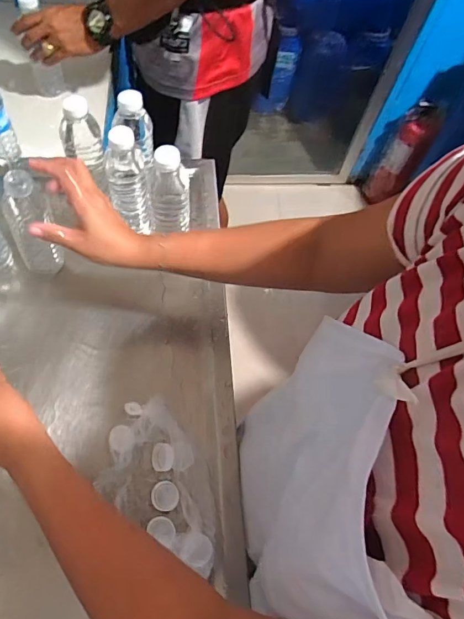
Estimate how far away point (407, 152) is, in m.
1.586
